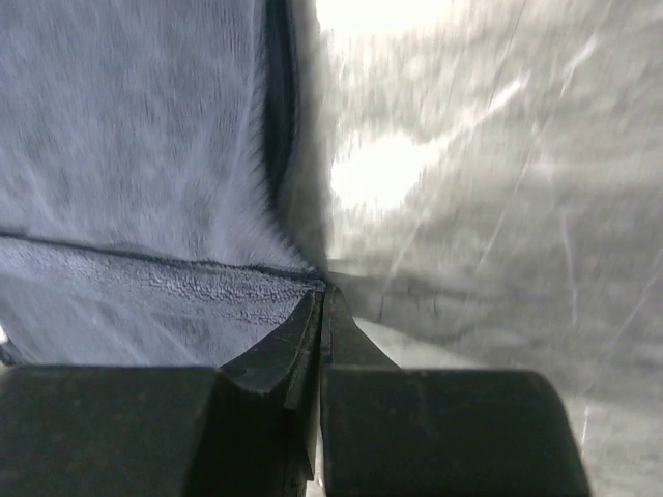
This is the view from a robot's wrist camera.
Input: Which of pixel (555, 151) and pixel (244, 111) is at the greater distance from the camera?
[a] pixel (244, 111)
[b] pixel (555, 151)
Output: [a]
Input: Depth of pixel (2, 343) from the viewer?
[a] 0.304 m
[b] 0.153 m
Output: [a]
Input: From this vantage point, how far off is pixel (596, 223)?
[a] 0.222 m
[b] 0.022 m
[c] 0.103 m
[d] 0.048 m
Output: [c]
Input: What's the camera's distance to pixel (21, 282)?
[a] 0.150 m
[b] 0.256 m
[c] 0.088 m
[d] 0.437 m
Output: [b]
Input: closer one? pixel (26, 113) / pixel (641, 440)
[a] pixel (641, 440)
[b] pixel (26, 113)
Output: [a]
